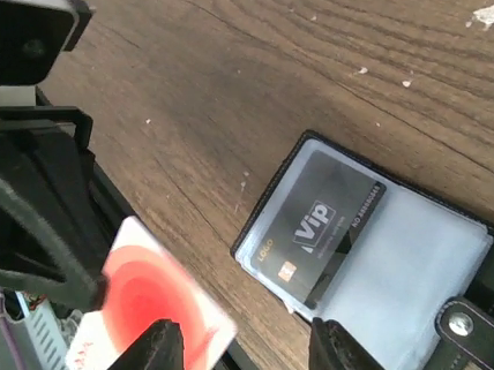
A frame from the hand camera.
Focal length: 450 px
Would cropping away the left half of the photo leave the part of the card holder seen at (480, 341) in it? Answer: yes
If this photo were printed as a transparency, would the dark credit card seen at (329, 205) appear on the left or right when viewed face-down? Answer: left
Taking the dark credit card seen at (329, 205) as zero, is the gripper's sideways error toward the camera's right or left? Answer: left
